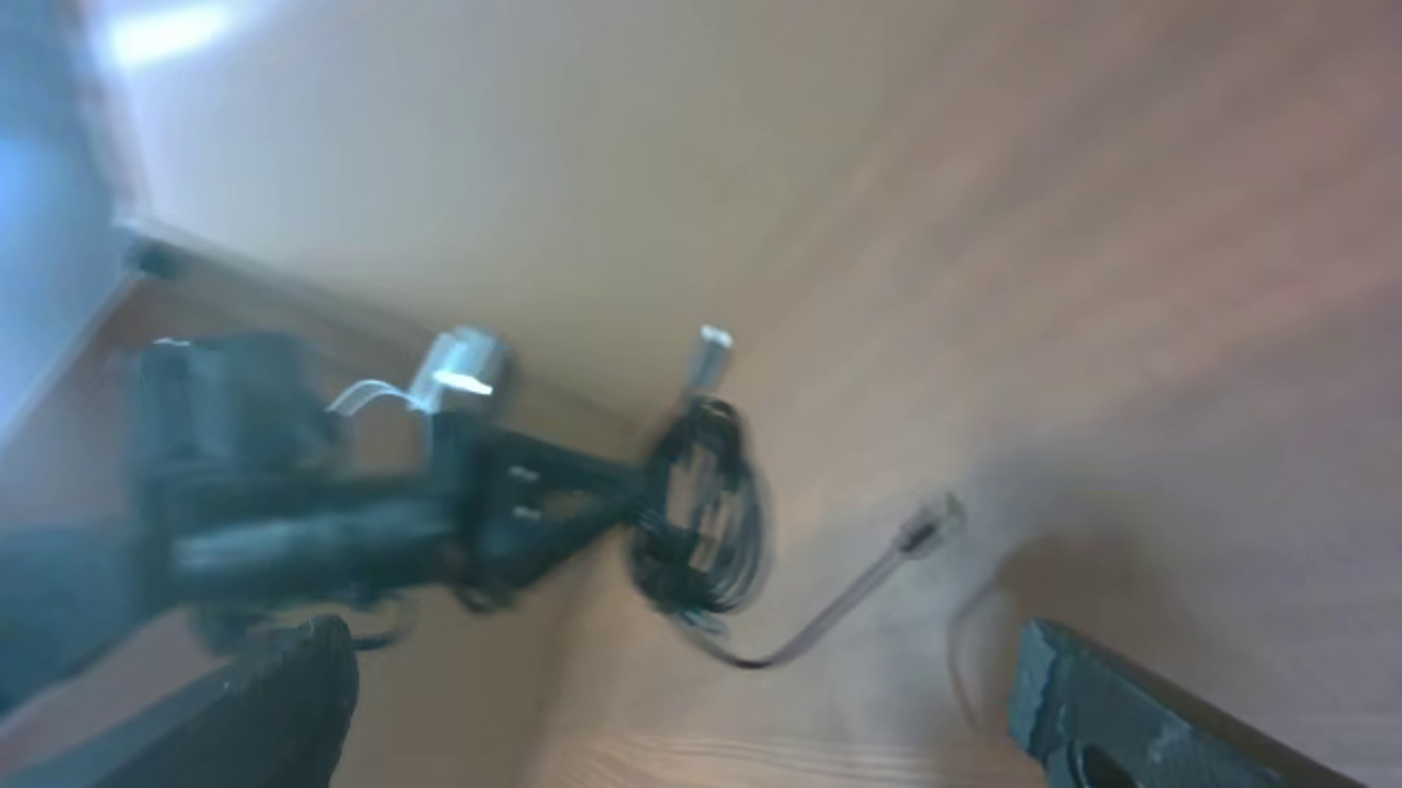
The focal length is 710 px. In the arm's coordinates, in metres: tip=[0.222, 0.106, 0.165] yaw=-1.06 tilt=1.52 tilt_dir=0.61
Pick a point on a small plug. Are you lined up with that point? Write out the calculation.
Small plug: pixel (932, 522)
Where the gripper would land if lowered straight down: below the picture
Offset right in the picture ≈ -0.082 m
Offset up in the picture ≈ 0.202 m
Picture right, in the arm's axes = (cos(yaw), sin(yaw)) = (cos(-1.06), sin(-1.06)) = (0.489, -0.872)
Picture up, in the arm's axes = (-sin(yaw), cos(yaw)) = (0.872, 0.489)
Move = offset right * picture right + offset up * picture up = -0.082 * (0.489, -0.872) + 0.202 * (0.872, 0.489) = (0.136, 0.170) m
Target = tip + move = (0.222, 0.106) + (0.136, 0.170) = (0.358, 0.276) m
Length of the move = sqrt(0.136^2 + 0.170^2) = 0.218 m
Lined up (within 0.02 m)? 0.218 >= 0.02, so no
